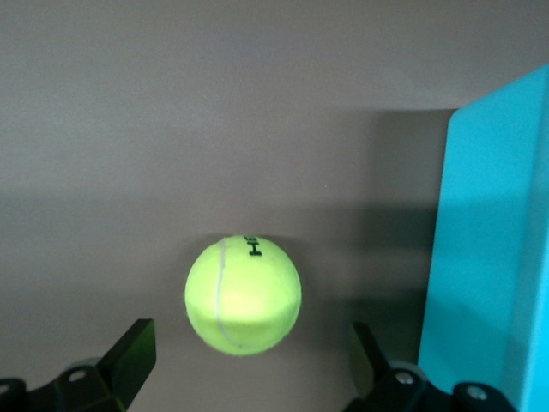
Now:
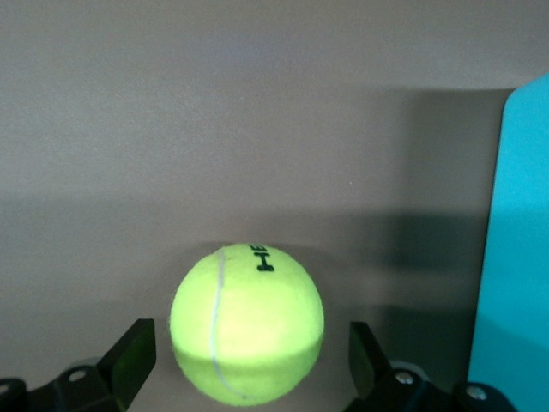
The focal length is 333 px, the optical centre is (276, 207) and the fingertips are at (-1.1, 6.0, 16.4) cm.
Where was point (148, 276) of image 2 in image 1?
[165, 262]
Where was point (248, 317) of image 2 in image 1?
[242, 289]
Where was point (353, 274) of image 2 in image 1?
[328, 259]
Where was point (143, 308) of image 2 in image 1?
[161, 287]
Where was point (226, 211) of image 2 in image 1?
[226, 209]
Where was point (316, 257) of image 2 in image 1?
[298, 245]
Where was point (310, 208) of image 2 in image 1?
[293, 206]
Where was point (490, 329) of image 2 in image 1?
[438, 301]
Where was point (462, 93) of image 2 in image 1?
[415, 113]
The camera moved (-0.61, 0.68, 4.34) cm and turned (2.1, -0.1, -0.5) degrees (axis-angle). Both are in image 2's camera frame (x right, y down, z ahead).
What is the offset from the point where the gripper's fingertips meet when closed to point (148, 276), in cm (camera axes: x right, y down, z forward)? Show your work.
Same point in image 1: (165, 262)
Lens distortion: small
Without the rotation = (165, 262) rotated by (-2.1, 0.1, 0.5) degrees = (164, 274)
Parallax in x = 164 - 148 = 16 px
Pixels from centre = 164 - 276 = -112 px
Depth = (focal length * move right - pixels from centre * move ahead) / parallax = (333 * (-0.61) - (-112) * 4.34) / 16 = (-203.13 - (-486.08)) / 16 = 282.95 / 16 = 17.7 cm
Right of the camera = (x - centre x) * depth / focal length = (148 - 276) * 17.7 / 333 = -6.8 cm
Down from the camera = (y - centre y) * depth / focal length = (276 - 207) * 17.7 / 333 = 3.7 cm
From the fingertips = (right, down, depth) - fingertips = (-6.8, 3.7, 17.7) - (-1.1, 6.0, 16.4) = (-5.7, -2.3, 1.3) cm
Between the fingers? no
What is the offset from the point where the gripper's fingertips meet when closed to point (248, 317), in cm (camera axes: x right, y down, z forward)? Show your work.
Same point in image 1: (242, 289)
Lens distortion: small
Without the rotation = (242, 289) rotated by (-2.1, 0.1, 0.5) degrees = (241, 302)
Parallax in y = 302 - 317 = -15 px
Pixels from centre = 302 - 207 = 95 px
Depth = (focal length * move down - pixels from centre * move ahead) / parallax = (333 * 0.68 - 95 * 4.34) / (-15) = (226.44 - 412.3) / (-15) = -185.86 / (-15) = 12.4 cm
Right of the camera = (x - centre x) * depth / focal length = (248 - 276) * 12.4 / 333 = -1.0 cm
Down from the camera = (y - centre y) * depth / focal length = (317 - 207) * 12.4 / 333 = 4.1 cm
From the fingertips = (right, down, depth) - fingertips = (-1.0, 4.1, 12.4) - (-1.1, 6.0, 16.4) = (0.1, -1.9, -4.0) cm
Between the fingers? no
